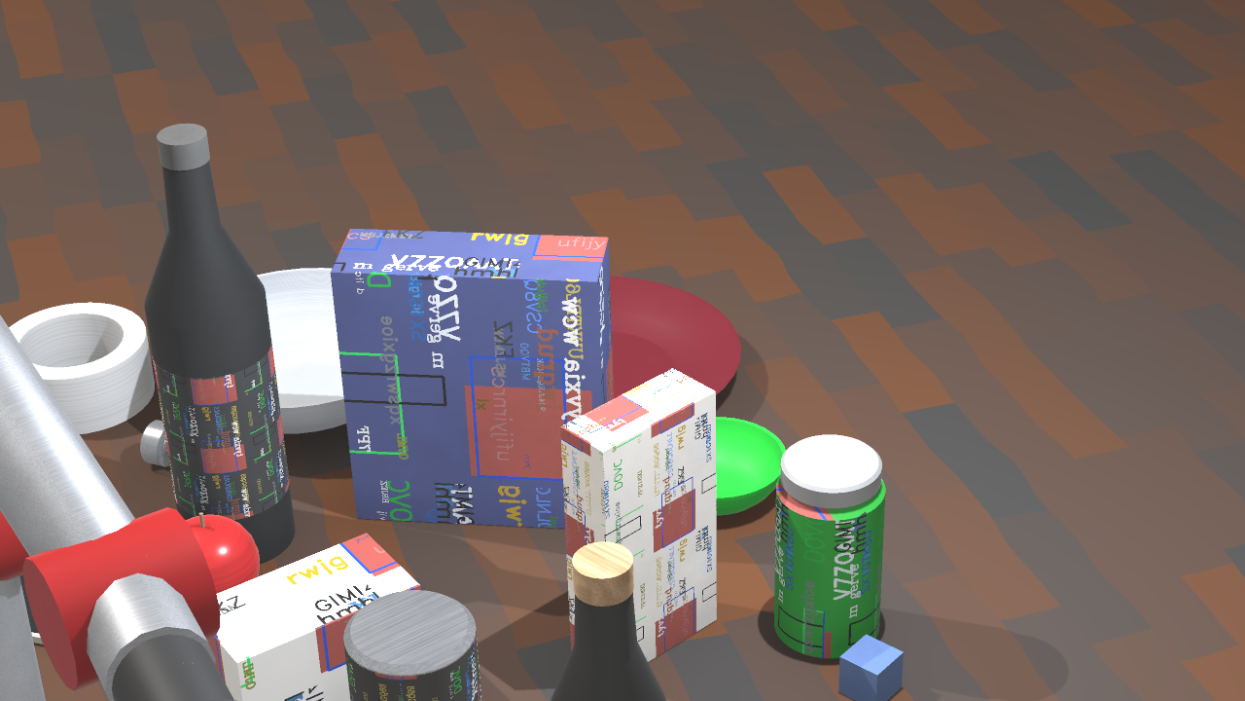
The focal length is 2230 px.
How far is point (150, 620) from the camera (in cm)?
100.0
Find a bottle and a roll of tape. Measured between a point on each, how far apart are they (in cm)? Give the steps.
Bottle: at (215, 359), depth ≈ 139.5 cm
Roll of tape: at (88, 341), depth ≈ 168.7 cm
Difference in the image plane ≈ 14.9 cm
Depth difference = 168.7 - 139.5 = 29.2 cm
Straight-line distance = √(difference in the image plane² + depth difference²) = √(14.9² + 29.2²) = 32.8 cm
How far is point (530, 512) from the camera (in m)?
1.504
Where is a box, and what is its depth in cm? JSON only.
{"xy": [649, 500], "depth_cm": 132.5}
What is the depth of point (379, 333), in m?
1.442
